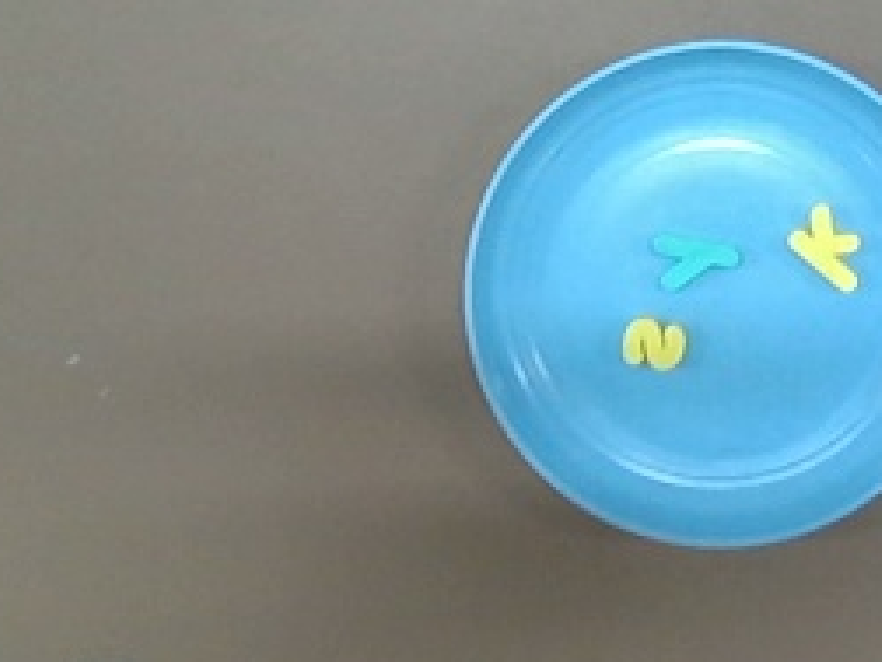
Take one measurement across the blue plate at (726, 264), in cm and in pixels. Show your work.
Real size ≈ 19.6 cm
Edges: (721, 43), (721, 544)
Size in the image = 544 − 43 = 501 px
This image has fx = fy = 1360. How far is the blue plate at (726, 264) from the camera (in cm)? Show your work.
Distance = focal length × real size / size in the image = 1360 × 19.6 / 501 = 53.2 cm
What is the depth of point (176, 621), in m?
0.565
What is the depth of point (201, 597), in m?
0.564
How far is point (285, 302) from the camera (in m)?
0.553
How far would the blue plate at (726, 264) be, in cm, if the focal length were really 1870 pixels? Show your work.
Distance = focal length × real size / size in the image = 1870 × 19.6 / 501 = 73.2 cm
